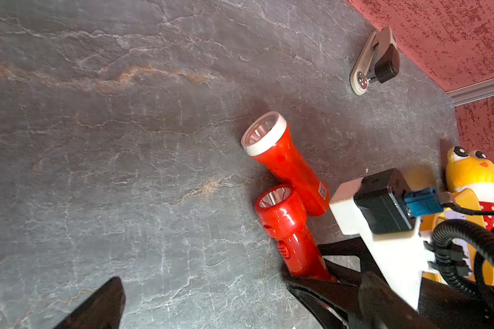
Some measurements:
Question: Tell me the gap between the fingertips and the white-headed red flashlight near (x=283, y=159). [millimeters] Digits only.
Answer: 144

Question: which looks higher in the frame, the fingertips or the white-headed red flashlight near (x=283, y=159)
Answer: the white-headed red flashlight near (x=283, y=159)

